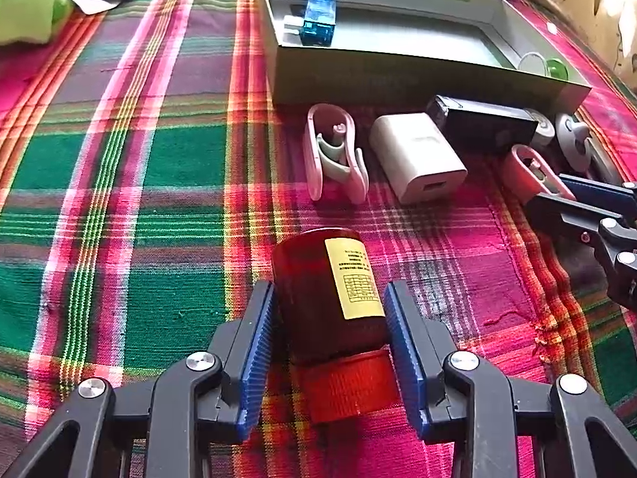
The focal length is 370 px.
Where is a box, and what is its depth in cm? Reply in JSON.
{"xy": [410, 40], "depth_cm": 26.4}
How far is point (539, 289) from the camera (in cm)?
14.7
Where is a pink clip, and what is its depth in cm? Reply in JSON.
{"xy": [527, 175], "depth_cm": 17.0}
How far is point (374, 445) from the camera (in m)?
0.100
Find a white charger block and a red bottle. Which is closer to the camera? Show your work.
White charger block: pixel (424, 167), depth ≈ 15.2 cm
Red bottle: pixel (330, 308), depth ≈ 10.0 cm
Compare the depths: 10.0 < 15.2
Closer to the camera: red bottle
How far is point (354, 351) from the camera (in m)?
0.099
